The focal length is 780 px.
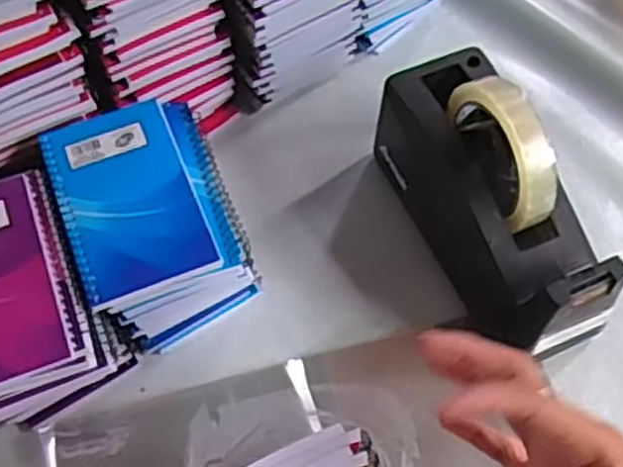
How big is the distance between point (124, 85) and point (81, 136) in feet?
0.189

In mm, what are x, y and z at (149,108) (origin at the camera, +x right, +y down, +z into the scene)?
(-110, -85, 526)

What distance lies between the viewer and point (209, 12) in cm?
55.0

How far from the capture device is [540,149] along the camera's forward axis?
47.3 cm

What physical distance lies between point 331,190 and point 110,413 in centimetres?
22.9

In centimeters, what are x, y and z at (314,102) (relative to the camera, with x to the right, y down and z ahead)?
(0.2, -11.0, 65.1)

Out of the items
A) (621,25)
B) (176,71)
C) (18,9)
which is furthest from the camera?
(621,25)

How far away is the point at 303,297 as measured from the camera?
554 millimetres

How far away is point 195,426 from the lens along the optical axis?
1.684 ft

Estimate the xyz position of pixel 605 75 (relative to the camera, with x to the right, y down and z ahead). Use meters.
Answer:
(0.249, -0.134, 0.663)

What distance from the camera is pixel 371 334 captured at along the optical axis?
1.787ft

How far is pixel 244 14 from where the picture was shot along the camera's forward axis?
0.552 meters

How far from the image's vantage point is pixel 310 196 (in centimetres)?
59.6

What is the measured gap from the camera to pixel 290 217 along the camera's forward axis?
58.6 cm

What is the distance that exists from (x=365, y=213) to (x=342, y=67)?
147mm

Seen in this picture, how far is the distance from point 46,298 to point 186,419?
127mm

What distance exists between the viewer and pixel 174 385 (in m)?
0.524

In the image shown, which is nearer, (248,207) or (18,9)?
(18,9)

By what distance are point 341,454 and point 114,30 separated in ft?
1.028

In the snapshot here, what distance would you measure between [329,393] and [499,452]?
137mm

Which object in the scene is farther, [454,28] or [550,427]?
[454,28]

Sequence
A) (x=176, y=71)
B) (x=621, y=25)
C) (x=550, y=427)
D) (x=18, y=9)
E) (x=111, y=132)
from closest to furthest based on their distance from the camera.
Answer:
(x=550, y=427), (x=18, y=9), (x=111, y=132), (x=176, y=71), (x=621, y=25)
